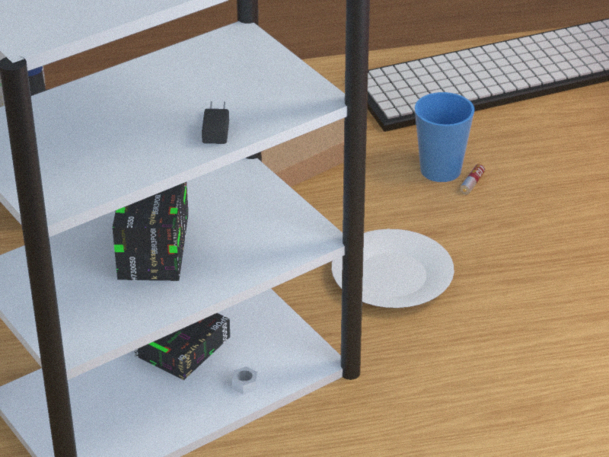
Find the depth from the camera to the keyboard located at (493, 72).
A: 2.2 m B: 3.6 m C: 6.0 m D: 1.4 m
A
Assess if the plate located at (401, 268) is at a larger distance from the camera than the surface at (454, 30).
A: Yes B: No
B
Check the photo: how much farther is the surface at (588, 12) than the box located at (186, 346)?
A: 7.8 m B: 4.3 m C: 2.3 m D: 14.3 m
C
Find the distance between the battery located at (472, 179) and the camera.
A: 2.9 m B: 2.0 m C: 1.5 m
B
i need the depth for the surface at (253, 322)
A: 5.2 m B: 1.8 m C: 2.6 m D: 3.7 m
B
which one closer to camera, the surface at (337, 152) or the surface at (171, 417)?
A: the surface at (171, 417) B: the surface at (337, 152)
A
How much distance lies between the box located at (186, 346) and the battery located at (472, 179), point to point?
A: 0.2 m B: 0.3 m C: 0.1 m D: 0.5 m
D
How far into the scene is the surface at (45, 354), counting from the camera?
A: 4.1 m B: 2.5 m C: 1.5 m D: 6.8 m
C
